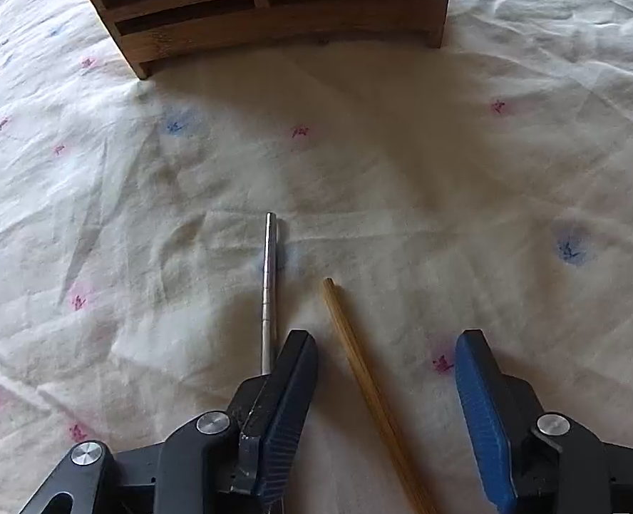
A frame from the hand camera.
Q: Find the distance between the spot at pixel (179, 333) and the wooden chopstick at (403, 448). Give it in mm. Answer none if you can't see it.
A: about 77 mm
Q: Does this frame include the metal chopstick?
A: yep
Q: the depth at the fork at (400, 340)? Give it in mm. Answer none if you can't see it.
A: none
